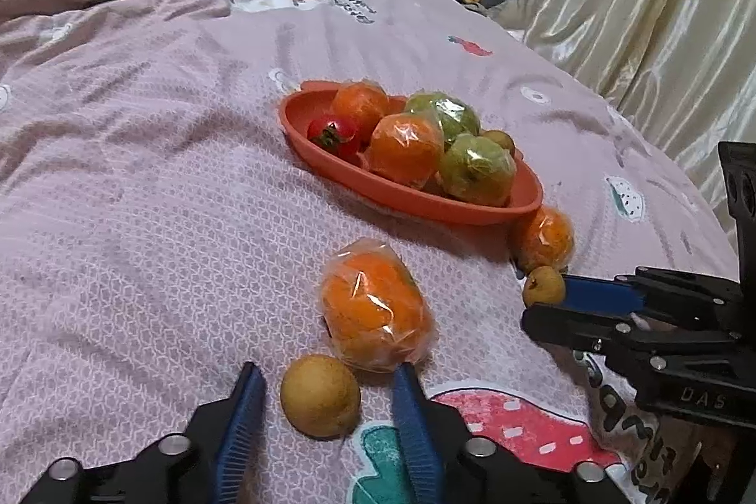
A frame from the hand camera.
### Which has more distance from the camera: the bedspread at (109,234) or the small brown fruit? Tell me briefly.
Looks like the bedspread.

